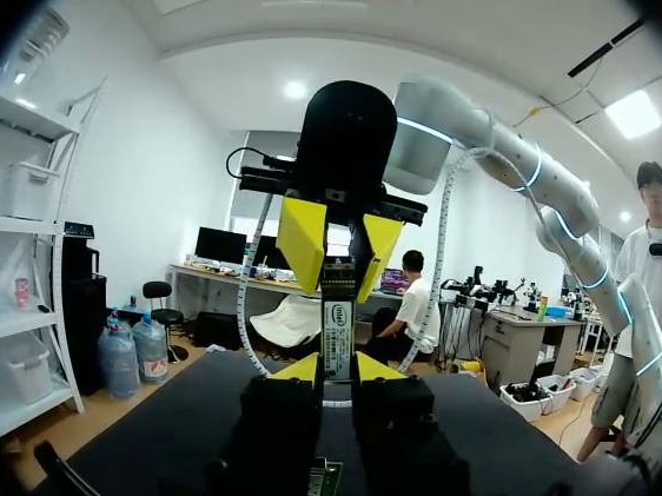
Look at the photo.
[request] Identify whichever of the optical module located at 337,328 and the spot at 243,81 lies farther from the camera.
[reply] The spot at 243,81.
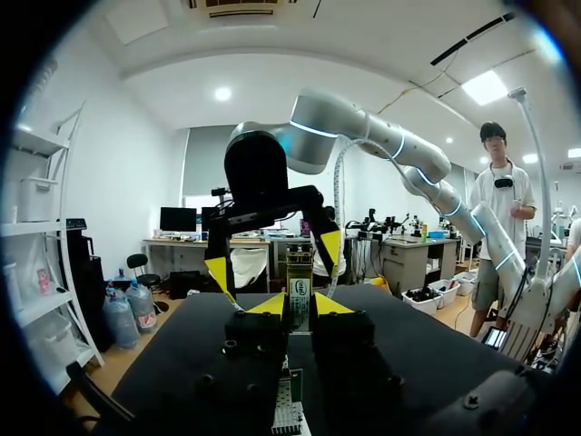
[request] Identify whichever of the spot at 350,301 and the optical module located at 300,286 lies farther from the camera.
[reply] The spot at 350,301.
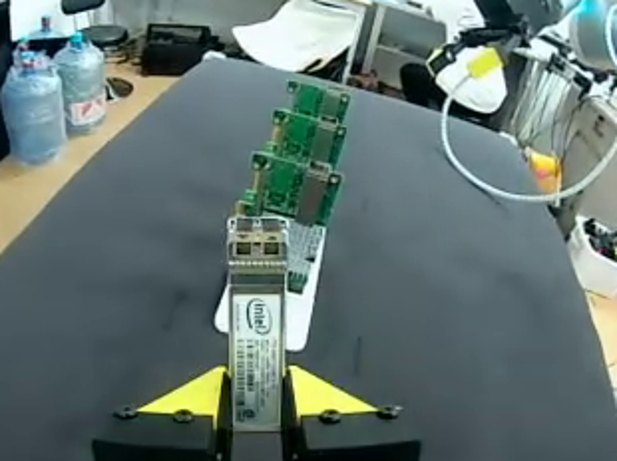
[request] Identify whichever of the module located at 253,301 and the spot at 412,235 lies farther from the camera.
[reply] The spot at 412,235.
